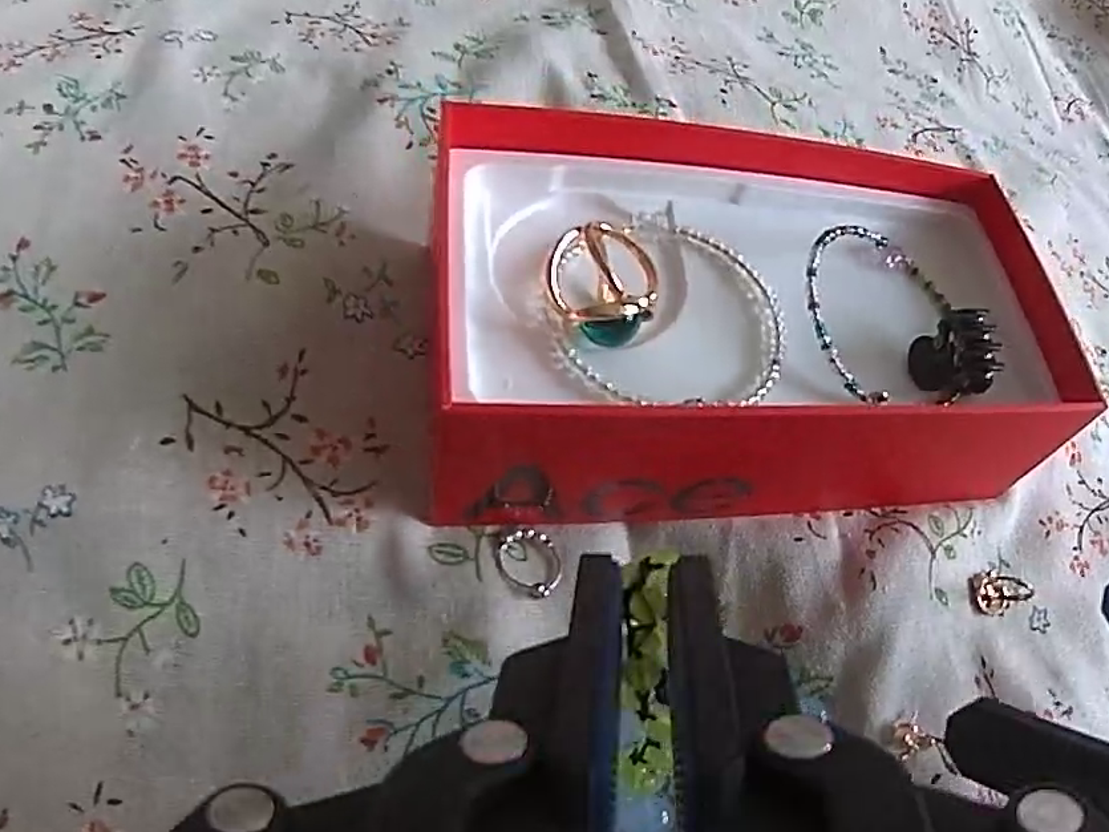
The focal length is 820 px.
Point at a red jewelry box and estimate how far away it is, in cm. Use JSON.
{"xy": [590, 460], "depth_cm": 17.4}
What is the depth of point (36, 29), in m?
0.234
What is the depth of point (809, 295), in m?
0.221
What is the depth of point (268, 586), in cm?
16.9
